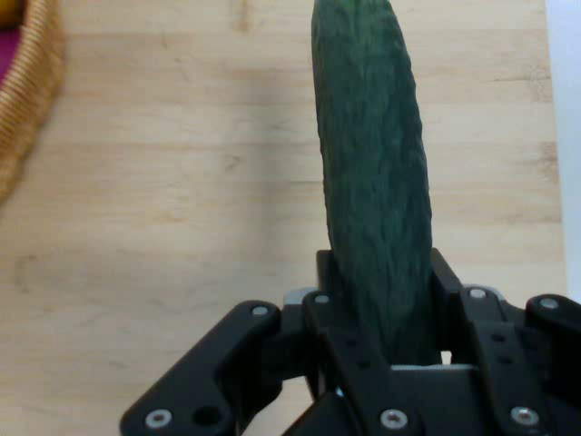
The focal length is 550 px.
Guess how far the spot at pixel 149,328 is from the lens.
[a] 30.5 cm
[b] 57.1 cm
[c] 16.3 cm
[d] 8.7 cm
a
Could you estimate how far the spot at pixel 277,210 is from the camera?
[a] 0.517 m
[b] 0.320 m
b
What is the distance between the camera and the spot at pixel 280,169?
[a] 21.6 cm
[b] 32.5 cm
b
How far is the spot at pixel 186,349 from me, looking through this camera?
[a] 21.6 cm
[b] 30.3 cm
b
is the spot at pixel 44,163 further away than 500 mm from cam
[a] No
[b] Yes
a
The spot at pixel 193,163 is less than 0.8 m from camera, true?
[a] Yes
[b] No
a
